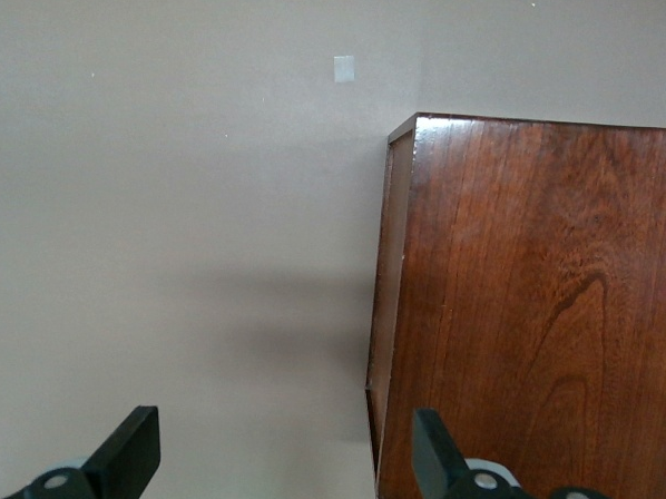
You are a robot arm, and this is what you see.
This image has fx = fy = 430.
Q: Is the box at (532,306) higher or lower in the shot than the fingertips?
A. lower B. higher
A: B
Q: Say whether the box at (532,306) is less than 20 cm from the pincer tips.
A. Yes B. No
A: B
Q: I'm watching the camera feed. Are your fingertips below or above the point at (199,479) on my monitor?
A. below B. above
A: B
